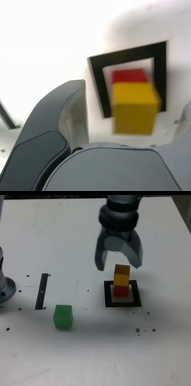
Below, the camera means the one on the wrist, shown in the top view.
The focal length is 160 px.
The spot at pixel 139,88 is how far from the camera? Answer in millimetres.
In this image, the depth of the spot at pixel 139,88 is roughly 166 millimetres.
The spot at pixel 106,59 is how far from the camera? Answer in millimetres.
In this image, the depth of the spot at pixel 106,59 is roughly 204 millimetres.
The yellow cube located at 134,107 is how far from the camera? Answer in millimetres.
In this image, the depth of the yellow cube located at 134,107 is roughly 149 millimetres.
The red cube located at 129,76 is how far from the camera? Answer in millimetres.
In this image, the depth of the red cube located at 129,76 is roughly 193 millimetres.
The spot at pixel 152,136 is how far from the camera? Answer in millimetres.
In this image, the depth of the spot at pixel 152,136 is roughly 269 millimetres.
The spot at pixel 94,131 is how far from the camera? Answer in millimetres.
In this image, the depth of the spot at pixel 94,131 is roughly 275 millimetres.
